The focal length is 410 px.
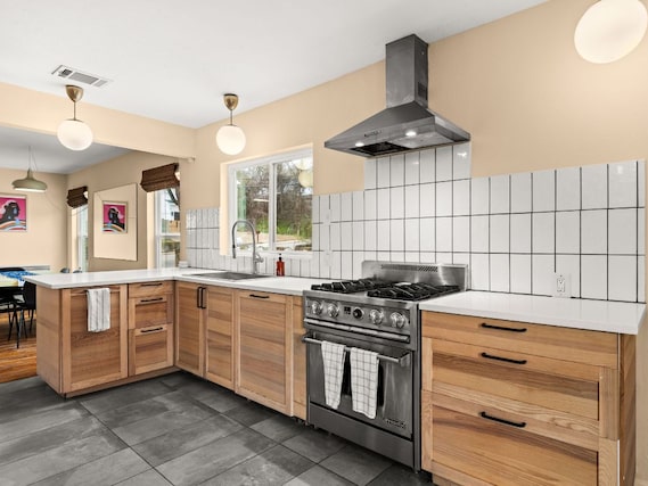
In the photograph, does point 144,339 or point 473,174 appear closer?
point 473,174

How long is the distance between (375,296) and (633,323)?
3.43 ft

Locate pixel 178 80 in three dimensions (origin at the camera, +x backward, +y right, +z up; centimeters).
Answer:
(-308, -110, 123)

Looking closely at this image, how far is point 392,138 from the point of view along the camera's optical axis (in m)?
2.24

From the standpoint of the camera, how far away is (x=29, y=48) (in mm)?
2558

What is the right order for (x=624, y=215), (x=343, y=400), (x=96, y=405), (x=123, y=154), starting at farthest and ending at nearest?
1. (x=123, y=154)
2. (x=96, y=405)
3. (x=343, y=400)
4. (x=624, y=215)

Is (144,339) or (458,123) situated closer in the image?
(458,123)

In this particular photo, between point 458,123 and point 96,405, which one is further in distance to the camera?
point 96,405

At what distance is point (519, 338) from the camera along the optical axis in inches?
62.1

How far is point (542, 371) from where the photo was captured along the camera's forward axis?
60.2 inches

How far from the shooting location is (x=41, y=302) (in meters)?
3.17

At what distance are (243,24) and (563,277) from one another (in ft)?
7.10

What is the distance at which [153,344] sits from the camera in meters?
3.32

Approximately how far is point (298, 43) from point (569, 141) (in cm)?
163

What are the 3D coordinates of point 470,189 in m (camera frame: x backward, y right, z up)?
(-2.30, 0.83, 0.30)

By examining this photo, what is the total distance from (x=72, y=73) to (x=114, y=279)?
1.52 m

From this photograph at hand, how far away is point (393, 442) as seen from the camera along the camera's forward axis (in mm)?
1970

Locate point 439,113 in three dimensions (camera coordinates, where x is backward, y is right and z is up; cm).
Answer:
(-244, 69, 78)

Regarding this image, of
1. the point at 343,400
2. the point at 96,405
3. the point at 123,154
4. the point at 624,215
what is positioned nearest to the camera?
the point at 624,215

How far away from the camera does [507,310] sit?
5.41 feet

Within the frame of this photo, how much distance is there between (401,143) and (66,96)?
2.84 m

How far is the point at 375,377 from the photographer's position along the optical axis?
6.54ft

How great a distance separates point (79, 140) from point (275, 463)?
104 inches
